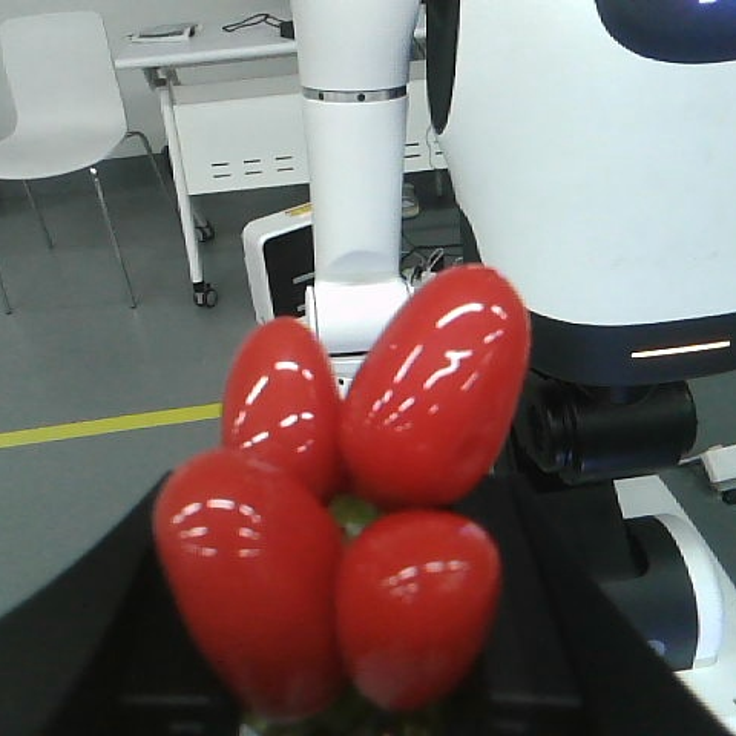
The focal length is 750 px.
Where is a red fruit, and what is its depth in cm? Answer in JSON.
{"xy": [247, 540], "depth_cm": 7.8}
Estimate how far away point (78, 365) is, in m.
2.30
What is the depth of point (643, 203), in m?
0.53
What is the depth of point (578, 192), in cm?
53.2
